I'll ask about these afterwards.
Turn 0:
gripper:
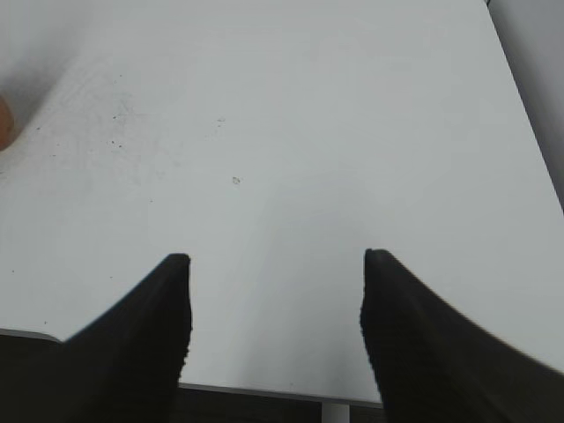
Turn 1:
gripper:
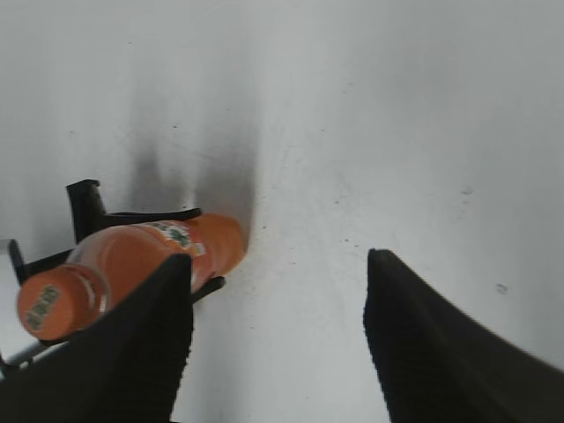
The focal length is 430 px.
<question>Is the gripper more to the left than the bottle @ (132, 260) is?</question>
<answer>no</answer>
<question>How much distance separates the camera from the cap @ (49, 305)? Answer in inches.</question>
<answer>7.4 inches from the camera.</answer>
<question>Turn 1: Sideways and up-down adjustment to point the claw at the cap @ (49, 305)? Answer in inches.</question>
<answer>Shift 3.9 inches to the left and 1.9 inches down.</answer>
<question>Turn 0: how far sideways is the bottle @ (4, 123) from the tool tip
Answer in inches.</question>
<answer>10.1 inches to the left or so.</answer>
